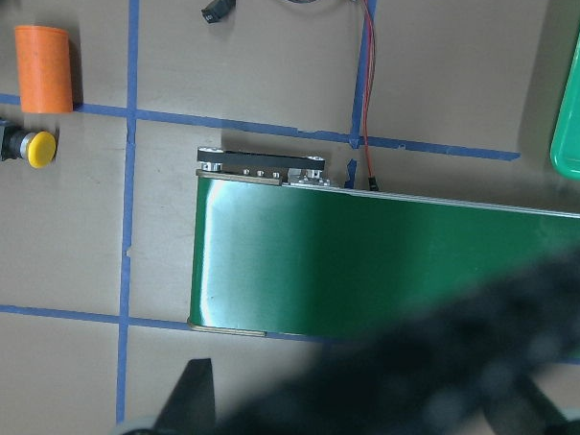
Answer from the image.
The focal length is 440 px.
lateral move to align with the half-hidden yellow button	Left: 29.1 centimetres
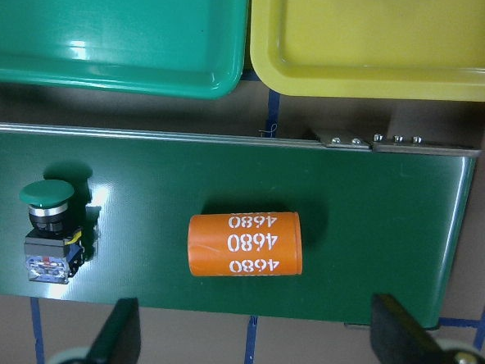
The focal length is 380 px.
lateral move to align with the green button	Left: 14.6 centimetres
